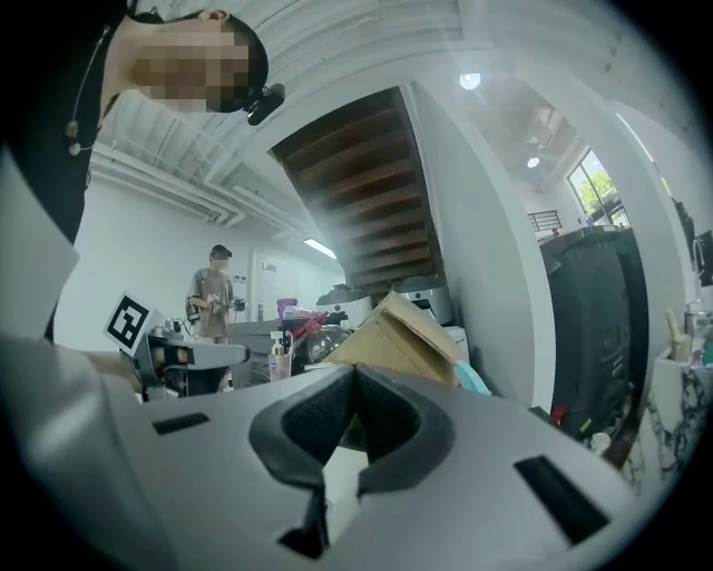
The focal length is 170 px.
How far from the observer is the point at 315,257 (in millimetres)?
3753

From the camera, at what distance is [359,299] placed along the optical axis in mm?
1445

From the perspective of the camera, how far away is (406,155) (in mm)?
1328

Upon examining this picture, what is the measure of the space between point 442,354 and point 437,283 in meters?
1.130

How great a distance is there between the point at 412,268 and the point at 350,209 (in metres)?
1.148

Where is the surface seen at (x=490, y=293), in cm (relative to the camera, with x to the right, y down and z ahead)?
(70.5, 5.4, 75.2)

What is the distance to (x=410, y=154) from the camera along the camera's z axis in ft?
4.236

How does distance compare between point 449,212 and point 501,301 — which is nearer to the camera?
point 501,301

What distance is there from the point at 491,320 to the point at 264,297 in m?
2.770

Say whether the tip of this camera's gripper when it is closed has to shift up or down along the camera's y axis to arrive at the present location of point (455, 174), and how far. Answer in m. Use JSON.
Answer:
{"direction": "up", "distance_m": 0.741}

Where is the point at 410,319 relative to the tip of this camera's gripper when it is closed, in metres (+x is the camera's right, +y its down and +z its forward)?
(0.125, 0.026, 0.251)

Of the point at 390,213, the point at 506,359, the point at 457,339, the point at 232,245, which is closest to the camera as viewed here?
the point at 506,359

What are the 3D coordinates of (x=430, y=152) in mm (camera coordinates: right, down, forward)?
(661, -1183, 1218)

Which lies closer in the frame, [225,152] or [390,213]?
[225,152]

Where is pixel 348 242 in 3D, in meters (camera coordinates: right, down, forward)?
(-0.117, -0.534, 2.150)

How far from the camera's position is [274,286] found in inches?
105.47

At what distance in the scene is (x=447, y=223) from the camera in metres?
1.457

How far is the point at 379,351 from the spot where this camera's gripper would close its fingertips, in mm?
286

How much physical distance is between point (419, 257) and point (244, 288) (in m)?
2.459

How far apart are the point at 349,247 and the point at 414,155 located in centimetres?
130.5

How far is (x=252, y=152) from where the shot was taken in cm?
113.7

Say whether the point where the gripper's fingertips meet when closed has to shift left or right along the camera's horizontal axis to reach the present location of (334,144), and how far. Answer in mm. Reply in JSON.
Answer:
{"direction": "left", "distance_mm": 197}

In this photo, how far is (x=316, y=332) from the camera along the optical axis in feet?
2.446

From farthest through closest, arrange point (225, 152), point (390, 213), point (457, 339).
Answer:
point (390, 213)
point (225, 152)
point (457, 339)

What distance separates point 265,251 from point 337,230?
1.411m

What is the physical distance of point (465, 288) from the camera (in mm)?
1270
